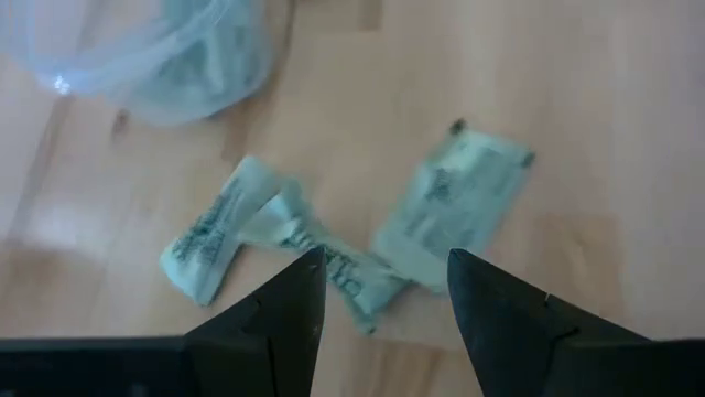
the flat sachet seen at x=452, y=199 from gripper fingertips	0.037 metres
